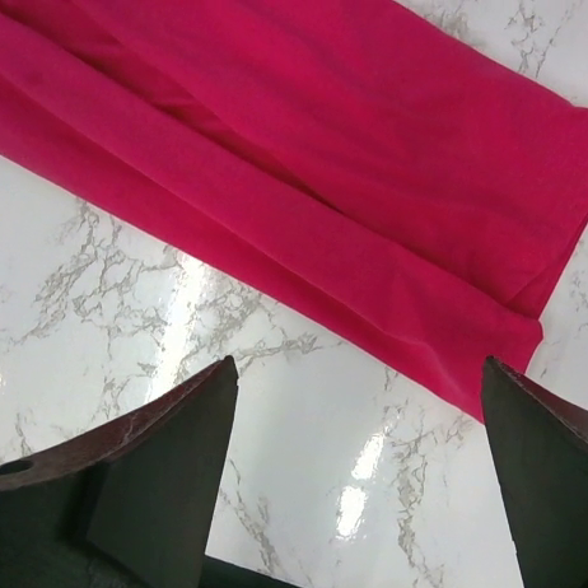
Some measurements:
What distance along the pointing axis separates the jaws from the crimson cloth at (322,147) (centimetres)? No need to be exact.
18 centimetres

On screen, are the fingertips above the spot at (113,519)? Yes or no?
yes

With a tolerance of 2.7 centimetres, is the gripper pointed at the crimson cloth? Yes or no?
no

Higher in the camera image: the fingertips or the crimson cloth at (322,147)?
the crimson cloth at (322,147)

